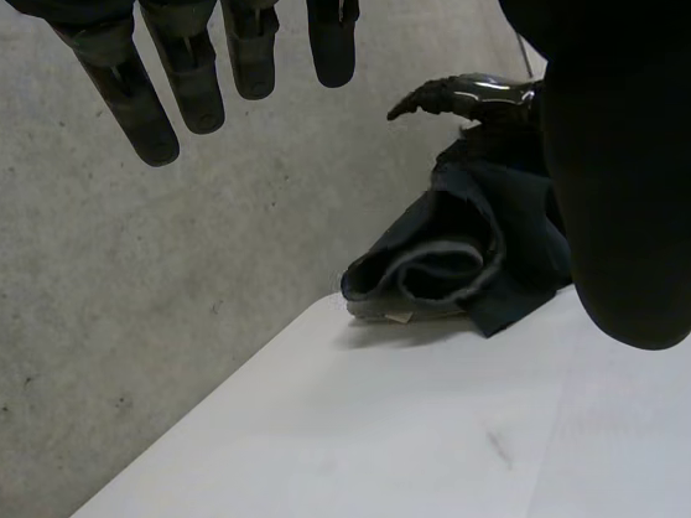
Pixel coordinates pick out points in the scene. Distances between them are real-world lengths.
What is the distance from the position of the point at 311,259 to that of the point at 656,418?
0.735 metres

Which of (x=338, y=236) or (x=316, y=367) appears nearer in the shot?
(x=316, y=367)

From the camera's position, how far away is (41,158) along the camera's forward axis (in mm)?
643

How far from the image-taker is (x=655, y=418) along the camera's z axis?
1.097 ft

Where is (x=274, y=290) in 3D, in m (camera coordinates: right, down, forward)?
(-0.133, 0.059, 0.907)

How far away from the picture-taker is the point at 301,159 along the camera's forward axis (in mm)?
1036

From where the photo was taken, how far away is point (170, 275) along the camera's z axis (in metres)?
0.750

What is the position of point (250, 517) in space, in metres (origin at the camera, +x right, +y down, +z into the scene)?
(-0.084, 0.229, 0.423)

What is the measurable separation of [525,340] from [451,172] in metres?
0.207

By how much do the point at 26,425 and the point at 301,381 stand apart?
33.1cm

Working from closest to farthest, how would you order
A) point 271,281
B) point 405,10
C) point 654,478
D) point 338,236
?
1. point 654,478
2. point 271,281
3. point 338,236
4. point 405,10

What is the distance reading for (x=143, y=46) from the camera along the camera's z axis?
0.791 meters

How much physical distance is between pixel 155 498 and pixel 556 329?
1.537 ft

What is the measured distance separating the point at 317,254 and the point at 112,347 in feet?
1.507

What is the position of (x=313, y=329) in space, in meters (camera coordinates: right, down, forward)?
(-0.053, 0.118, 0.818)

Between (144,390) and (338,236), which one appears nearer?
(144,390)

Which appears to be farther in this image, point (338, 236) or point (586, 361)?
point (338, 236)

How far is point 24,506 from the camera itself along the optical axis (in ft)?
1.805

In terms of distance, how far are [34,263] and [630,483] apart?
2.180 feet

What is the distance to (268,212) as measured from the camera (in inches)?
36.79

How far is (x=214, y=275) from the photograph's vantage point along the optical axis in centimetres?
81.5

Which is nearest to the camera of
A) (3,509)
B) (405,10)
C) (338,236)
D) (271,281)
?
(3,509)

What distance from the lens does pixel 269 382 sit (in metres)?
0.691
